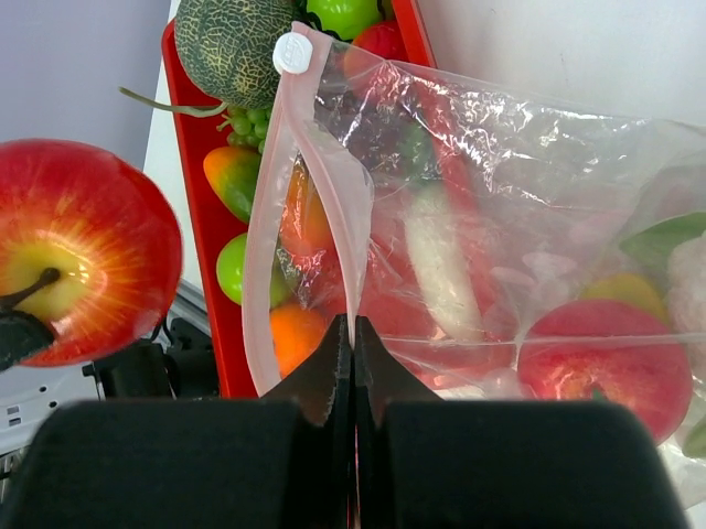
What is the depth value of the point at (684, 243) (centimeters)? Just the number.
27.7
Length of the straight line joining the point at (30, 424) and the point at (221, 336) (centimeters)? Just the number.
18.3
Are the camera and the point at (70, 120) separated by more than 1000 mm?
nope
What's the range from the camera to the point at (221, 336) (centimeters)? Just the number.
43.5
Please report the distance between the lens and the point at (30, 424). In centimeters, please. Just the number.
39.0
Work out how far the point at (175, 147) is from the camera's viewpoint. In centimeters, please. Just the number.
60.8
